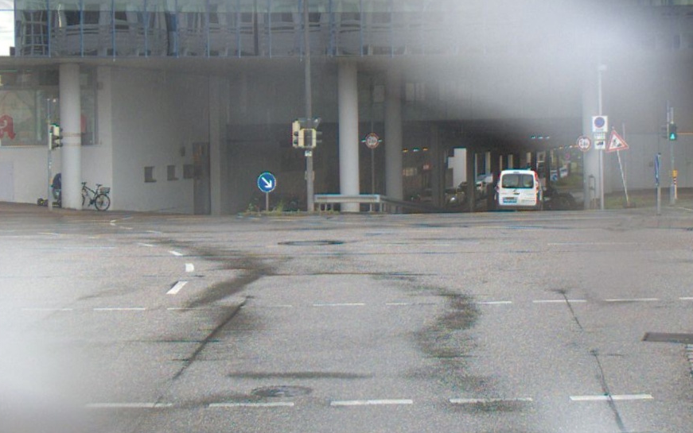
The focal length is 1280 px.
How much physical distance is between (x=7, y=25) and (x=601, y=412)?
41567mm

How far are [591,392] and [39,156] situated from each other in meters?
45.9

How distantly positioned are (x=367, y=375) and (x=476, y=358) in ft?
2.97

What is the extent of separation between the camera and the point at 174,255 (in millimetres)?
19424

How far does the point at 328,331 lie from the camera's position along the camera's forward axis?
10229 millimetres

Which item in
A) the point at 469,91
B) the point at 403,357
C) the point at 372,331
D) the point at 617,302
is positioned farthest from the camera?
the point at 469,91

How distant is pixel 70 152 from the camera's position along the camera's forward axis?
1957 inches

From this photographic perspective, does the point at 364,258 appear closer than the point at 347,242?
Yes

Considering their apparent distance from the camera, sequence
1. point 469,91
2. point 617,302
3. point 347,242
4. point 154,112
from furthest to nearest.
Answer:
point 469,91
point 154,112
point 347,242
point 617,302

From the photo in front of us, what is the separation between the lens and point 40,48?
46.1 m

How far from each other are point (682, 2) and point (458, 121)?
21.7 meters

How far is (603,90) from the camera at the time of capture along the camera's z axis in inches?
2266

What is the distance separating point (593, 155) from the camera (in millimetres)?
53509

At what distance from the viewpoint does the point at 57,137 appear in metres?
46.8

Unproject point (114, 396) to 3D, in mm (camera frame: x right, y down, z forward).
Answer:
(-1362, 1002, 7519)

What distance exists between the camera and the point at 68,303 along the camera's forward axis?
493 inches

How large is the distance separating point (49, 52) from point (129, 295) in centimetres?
3460

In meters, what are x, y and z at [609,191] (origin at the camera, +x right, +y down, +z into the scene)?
(11.72, -1.11, 57.91)

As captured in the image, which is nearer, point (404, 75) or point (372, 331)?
point (372, 331)

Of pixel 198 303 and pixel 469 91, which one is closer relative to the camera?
pixel 198 303

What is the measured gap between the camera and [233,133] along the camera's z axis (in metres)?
66.6

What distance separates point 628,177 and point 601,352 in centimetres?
5066

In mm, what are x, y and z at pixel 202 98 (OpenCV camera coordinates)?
(-6967, -5416, 61565)
